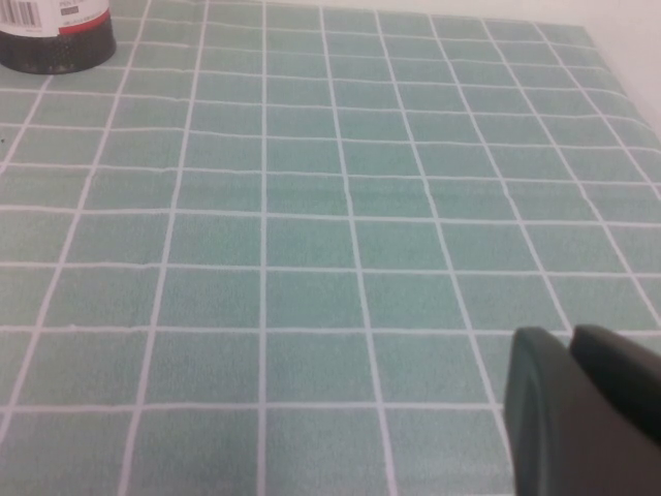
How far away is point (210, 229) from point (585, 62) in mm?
462

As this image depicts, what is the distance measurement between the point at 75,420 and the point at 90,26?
34.3 centimetres

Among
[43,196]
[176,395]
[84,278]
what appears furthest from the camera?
[43,196]

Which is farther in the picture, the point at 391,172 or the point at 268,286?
the point at 391,172

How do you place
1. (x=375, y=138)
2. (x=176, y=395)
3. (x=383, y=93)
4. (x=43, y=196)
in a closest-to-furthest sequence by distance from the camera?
1. (x=176, y=395)
2. (x=43, y=196)
3. (x=375, y=138)
4. (x=383, y=93)

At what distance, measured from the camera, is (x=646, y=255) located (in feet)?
1.306

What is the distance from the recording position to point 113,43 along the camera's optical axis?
1.760 ft

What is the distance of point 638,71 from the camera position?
2.192 feet

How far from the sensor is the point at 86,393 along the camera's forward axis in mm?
276

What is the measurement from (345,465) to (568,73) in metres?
0.500

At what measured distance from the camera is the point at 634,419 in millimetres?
83

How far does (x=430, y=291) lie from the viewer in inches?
13.82

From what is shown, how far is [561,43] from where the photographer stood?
2.230 feet

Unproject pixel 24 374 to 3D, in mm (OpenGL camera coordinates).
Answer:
(-135, -50, -280)

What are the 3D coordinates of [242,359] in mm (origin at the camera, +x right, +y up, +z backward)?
(-41, -47, -299)

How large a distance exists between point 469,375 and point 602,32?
0.536m

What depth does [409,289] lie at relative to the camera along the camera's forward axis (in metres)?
0.350

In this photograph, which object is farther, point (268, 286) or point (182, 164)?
point (182, 164)

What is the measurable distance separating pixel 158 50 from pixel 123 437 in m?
0.409

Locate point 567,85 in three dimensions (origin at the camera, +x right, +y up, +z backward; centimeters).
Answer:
(22.6, 16.7, -59.8)

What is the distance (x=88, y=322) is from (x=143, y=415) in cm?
6.5

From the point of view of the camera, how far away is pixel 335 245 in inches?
14.74

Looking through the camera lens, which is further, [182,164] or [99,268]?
[182,164]
